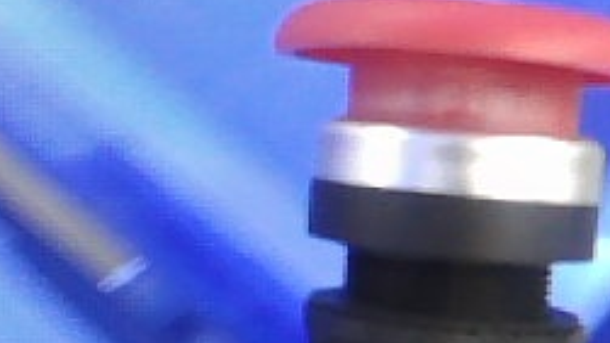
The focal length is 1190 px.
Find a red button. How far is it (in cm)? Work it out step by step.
Position in the image: (443, 62)
Edges: (464, 129), (474, 0)
Span in pixels = sqrt((474 - 464)**2 + (129 - 0)**2) = 129 px
True span ~ 1.2 cm
Depth = focal length * true span / span in pixels = 1190 * 1.2 / 129 = 11.1 cm
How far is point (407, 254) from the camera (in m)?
0.113
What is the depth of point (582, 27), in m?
0.106
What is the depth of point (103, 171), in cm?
27.8
